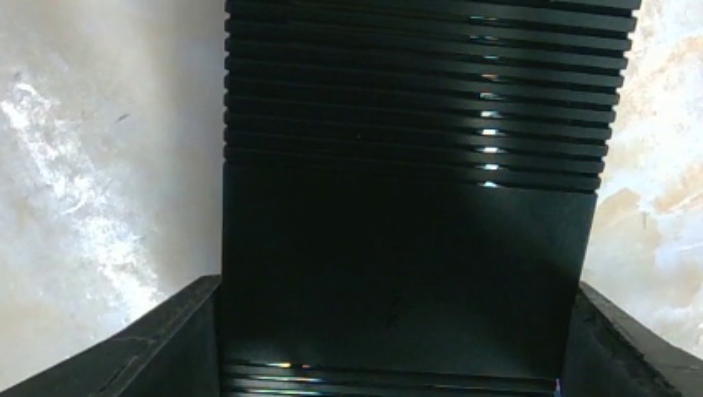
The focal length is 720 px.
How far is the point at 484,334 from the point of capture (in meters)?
0.13

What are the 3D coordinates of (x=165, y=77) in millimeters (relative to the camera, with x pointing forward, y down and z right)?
(142, -23, -36)

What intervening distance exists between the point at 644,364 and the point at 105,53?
0.11 meters

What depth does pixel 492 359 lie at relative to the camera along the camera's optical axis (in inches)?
5.27

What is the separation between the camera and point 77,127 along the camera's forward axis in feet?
0.47

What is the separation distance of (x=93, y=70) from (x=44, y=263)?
0.142 ft

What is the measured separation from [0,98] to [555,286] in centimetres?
11.1

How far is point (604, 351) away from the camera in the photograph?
0.11 m

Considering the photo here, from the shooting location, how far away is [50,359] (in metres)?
0.16

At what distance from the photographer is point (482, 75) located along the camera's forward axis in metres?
0.12

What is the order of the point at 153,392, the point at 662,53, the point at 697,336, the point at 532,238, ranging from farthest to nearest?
the point at 697,336 → the point at 662,53 → the point at 532,238 → the point at 153,392

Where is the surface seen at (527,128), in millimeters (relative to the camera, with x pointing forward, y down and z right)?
(118, -12, 29)

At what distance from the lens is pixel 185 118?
14.5 cm

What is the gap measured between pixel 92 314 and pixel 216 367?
3.8cm

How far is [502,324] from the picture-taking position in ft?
0.43

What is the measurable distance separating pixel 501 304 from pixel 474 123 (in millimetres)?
35

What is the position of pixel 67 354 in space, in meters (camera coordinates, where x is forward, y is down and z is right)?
(0.162, 0.035, -0.063)

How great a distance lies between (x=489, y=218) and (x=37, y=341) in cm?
10.3

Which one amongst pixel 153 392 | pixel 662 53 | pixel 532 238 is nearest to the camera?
pixel 153 392

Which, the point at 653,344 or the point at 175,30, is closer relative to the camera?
the point at 653,344

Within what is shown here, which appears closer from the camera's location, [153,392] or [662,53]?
[153,392]

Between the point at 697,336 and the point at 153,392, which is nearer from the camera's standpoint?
the point at 153,392

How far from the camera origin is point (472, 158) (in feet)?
0.40
